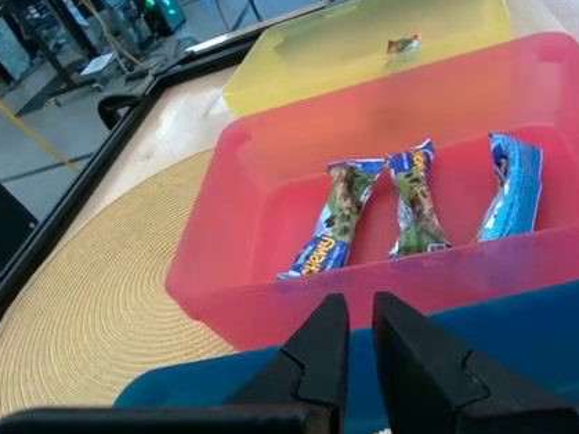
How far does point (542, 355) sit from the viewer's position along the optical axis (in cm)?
17.8

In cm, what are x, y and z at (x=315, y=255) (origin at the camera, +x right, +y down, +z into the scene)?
(1.7, 2.4, 28.0)

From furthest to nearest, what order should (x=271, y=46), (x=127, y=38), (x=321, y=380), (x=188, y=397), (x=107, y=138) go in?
(x=127, y=38), (x=107, y=138), (x=271, y=46), (x=188, y=397), (x=321, y=380)

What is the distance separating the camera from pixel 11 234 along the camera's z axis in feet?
8.077

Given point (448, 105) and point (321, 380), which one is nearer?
point (321, 380)

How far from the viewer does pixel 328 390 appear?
6.1 cm

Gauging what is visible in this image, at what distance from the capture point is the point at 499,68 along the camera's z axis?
30.8cm

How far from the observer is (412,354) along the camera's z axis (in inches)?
2.87

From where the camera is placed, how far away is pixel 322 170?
374 millimetres

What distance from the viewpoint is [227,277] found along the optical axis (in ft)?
0.966

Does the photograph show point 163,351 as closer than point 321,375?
No

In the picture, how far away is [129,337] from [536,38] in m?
0.349

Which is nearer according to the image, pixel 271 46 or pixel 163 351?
pixel 163 351

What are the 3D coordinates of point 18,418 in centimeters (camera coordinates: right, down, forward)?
(-2.1, 1.6, 3.6)

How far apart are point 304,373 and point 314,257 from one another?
0.215m

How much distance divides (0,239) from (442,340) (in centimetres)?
276.8

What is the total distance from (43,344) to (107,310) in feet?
0.185

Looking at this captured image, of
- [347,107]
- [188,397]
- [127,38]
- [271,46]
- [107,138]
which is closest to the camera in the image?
[188,397]

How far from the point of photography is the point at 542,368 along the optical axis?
18.2cm

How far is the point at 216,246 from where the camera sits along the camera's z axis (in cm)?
29.1

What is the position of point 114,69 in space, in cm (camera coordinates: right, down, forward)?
(-158.1, -132.9, 416.2)

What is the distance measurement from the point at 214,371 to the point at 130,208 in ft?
1.049

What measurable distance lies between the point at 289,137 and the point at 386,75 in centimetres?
8.8
